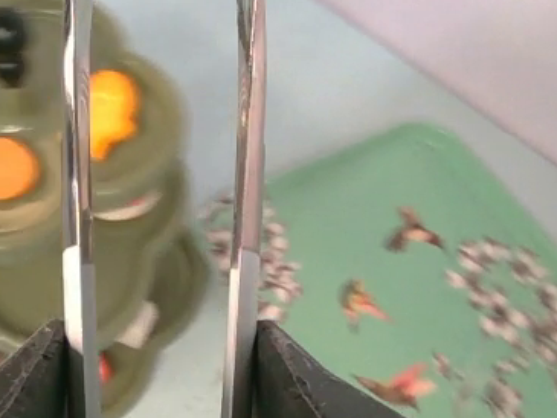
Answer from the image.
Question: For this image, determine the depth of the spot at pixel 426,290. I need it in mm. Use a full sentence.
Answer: From where the picture was taken, the spot at pixel 426,290 is about 655 mm away.

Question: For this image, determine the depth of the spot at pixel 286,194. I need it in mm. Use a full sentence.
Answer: The spot at pixel 286,194 is at a depth of 693 mm.

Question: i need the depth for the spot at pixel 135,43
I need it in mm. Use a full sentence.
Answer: Looking through the camera, the spot at pixel 135,43 is about 793 mm away.

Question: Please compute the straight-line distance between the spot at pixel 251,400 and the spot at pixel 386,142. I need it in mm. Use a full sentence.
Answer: The 3D distance between the spot at pixel 251,400 and the spot at pixel 386,142 comes to 643 mm.

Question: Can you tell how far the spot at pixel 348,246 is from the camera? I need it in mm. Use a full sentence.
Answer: From the lens, the spot at pixel 348,246 is about 669 mm away.

